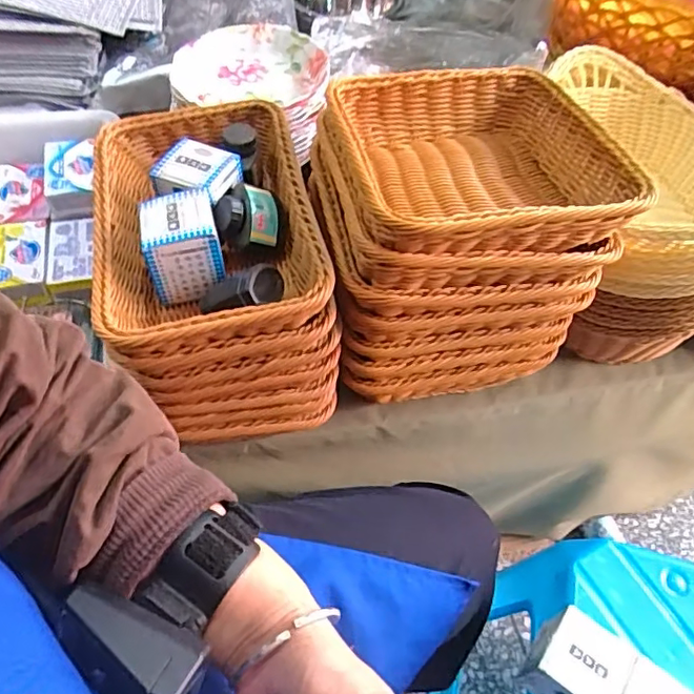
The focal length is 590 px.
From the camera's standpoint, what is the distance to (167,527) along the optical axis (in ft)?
0.911

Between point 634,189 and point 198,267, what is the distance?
0.364 m

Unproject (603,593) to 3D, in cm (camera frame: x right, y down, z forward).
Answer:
(22.7, 21.8, 52.5)

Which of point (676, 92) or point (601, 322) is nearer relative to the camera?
point (601, 322)

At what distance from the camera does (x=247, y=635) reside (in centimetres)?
28.0

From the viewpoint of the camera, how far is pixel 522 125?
2.041ft

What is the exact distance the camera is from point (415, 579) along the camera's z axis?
466mm

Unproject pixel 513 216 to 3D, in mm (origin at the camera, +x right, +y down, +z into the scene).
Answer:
(123, -97, 438)

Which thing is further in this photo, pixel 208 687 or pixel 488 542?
pixel 488 542

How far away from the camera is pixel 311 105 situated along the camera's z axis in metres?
0.665

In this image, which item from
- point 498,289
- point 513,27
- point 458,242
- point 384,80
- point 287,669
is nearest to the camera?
point 287,669

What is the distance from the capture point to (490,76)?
0.601 meters

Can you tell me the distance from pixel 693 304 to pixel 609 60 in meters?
0.326

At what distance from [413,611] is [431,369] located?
223 mm

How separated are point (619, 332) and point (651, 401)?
5.62 inches

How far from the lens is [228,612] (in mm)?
282

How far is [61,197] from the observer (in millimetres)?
667

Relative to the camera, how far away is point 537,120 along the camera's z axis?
0.610 metres

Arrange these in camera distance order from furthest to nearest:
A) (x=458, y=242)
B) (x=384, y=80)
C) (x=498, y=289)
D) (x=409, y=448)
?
(x=409, y=448) > (x=384, y=80) > (x=498, y=289) > (x=458, y=242)

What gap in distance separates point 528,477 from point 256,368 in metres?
0.407

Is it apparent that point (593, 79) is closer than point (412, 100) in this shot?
No

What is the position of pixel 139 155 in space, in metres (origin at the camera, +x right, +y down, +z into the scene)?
(-0.210, -0.194, 0.599)

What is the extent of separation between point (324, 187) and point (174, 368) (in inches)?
8.59
